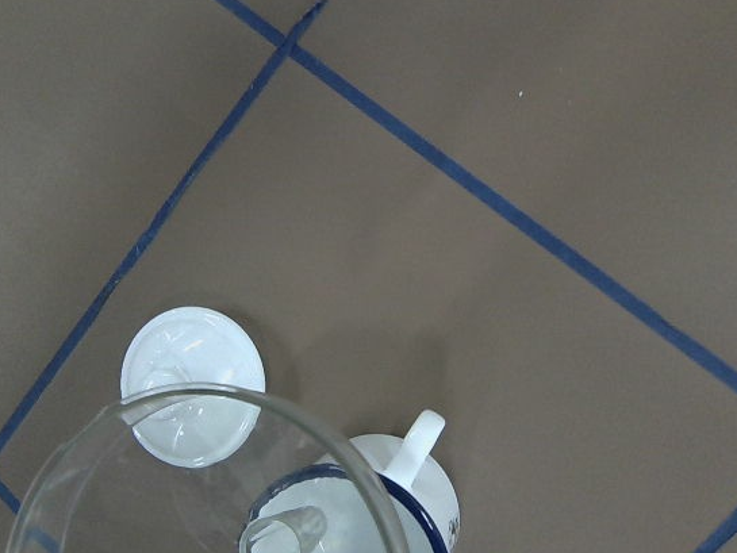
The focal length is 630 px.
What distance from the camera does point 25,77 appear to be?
0.492 metres

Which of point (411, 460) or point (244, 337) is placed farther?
point (244, 337)

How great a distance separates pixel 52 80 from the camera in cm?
48.6

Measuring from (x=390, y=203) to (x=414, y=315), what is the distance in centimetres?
7.6

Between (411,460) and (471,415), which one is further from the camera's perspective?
(471,415)

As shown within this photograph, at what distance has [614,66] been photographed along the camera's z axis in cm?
38.6

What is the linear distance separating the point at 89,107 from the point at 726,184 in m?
0.442

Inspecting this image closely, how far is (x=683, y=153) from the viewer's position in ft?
1.230

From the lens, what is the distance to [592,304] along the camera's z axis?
1.263 feet

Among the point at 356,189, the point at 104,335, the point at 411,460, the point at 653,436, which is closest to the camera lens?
the point at 411,460

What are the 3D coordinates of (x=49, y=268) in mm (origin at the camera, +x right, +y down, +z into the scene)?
(-246, -6, 480)

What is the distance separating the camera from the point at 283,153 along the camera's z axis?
0.436m

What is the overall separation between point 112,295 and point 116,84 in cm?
15.9

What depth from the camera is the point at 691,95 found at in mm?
375

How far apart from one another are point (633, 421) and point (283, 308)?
233 millimetres

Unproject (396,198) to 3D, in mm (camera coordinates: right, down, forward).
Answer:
(19, -52, 416)

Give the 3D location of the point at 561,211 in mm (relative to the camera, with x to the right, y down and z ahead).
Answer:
(120, -40, 391)

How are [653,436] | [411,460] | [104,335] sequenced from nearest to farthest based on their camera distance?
[411,460], [653,436], [104,335]

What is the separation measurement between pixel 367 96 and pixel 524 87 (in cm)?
10.2

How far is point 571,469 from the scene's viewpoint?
1.266 feet

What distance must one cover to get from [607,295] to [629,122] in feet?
0.347

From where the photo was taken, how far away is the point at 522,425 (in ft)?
1.291

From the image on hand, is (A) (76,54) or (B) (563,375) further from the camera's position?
(A) (76,54)
